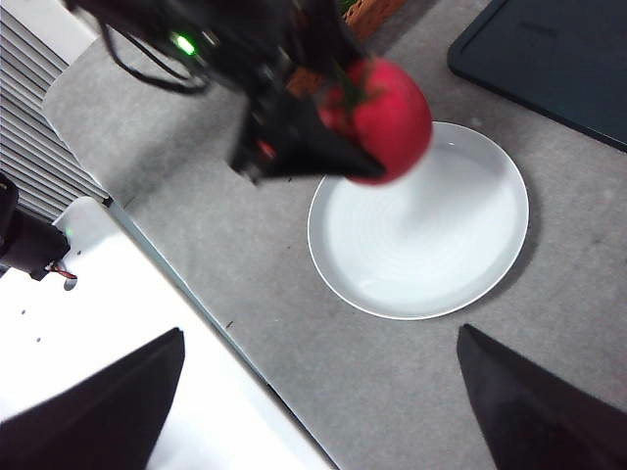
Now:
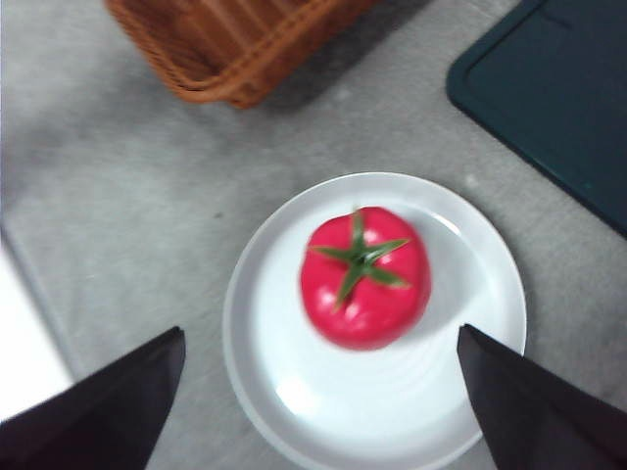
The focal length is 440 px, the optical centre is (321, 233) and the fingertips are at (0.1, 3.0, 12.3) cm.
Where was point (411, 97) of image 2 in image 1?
[423, 74]
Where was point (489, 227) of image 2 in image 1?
[492, 143]
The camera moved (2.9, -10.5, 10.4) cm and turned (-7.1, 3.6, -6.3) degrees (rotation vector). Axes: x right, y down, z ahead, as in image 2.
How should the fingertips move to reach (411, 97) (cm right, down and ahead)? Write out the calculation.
Match in image 1: (423, 74)
Lens distortion: small
Without the rotation = (423, 74) rotated by (7.1, -3.6, 6.3) degrees = (419, 23)
Disparity in y = 23 - 97 = -74 px
Pixels from centre = 23 - 233 = -210 px
Depth = (focal length * move down - pixels from centre * move ahead) / disparity = (440 * (-10.5) - (-210) * 10.4) / (-74) = (-4620 - (-2184)) / (-74) = -2436 / (-74) = 32.9 cm
Right of the camera = (x - centre x) * depth / focal length = (411 - 321) * 32.9 / 440 = 6.7 cm
Down from the camera = (y - centre y) * depth / focal length = (97 - 233) * 32.9 / 440 = -10.2 cm
Offset = (right, down, depth) - fingertips = (6.7, -10.2, 32.9) - (0.1, 3.0, 12.3) = (6.6, -13.2, 20.6) cm
Between the fingers? no
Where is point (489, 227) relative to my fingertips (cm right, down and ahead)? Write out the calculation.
Match in image 1: (492, 143)
Lens distortion: small
Without the rotation = (492, 143) rotated by (7.1, -3.6, 6.3) degrees = (477, 106)
Disparity in y = 106 - 227 = -121 px
Pixels from centre = 106 - 233 = -127 px
Depth = (focal length * move down - pixels from centre * move ahead) / disparity = (440 * (-10.5) - (-127) * 10.4) / (-121) = (-4620 - (-1320.8)) / (-121) = -3299.2 / (-121) = 27.3 cm
Right of the camera = (x - centre x) * depth / focal length = (489 - 321) * 27.3 / 440 = 10.4 cm
Down from the camera = (y - centre y) * depth / focal length = (227 - 233) * 27.3 / 440 = -0.4 cm
Offset = (right, down, depth) - fingertips = (10.4, -0.4, 27.3) - (0.1, 3.0, 12.3) = (10.3, -3.4, 15.0) cm
Between the fingers? no
